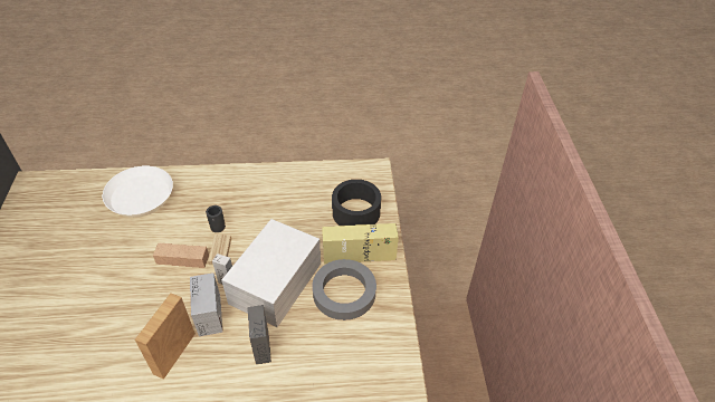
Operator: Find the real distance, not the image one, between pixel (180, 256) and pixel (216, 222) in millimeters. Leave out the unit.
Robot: 95
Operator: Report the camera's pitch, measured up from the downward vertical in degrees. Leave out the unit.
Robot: 43
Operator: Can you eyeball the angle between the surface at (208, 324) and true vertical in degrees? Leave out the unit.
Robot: 0
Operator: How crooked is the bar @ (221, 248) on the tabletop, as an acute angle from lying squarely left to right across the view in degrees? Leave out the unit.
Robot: 89
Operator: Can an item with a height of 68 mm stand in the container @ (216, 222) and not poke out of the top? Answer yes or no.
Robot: no
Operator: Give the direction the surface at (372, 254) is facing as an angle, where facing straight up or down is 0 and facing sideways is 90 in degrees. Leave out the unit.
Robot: 90
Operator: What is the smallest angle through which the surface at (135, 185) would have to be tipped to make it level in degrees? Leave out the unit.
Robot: 0
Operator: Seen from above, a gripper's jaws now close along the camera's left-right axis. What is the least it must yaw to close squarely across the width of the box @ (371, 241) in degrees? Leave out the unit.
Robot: 84
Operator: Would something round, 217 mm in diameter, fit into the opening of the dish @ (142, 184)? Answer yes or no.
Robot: no
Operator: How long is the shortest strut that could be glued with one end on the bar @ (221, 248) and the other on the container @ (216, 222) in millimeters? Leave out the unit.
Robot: 13
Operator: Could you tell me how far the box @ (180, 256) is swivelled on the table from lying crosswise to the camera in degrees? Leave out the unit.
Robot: 5
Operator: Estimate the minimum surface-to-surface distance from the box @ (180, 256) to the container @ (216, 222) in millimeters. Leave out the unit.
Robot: 55
